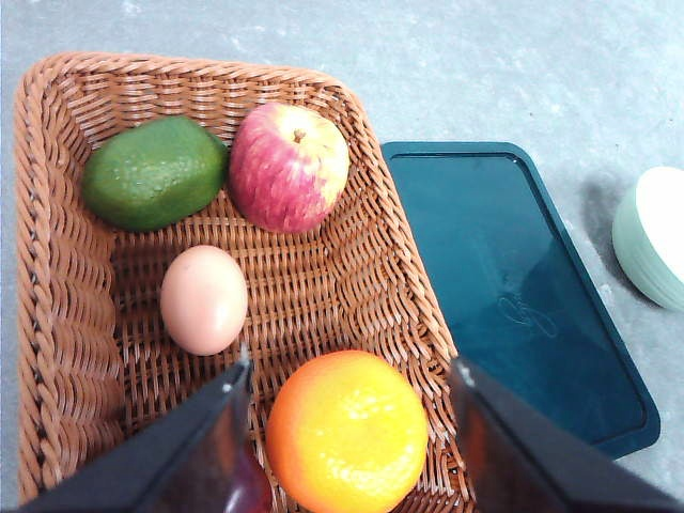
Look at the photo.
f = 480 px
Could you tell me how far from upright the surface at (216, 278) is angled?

approx. 81°

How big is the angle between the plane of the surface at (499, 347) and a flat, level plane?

approx. 0°

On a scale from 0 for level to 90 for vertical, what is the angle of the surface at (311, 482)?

approx. 45°

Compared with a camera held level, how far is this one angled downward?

approx. 56°

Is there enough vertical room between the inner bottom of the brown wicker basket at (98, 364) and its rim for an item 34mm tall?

yes

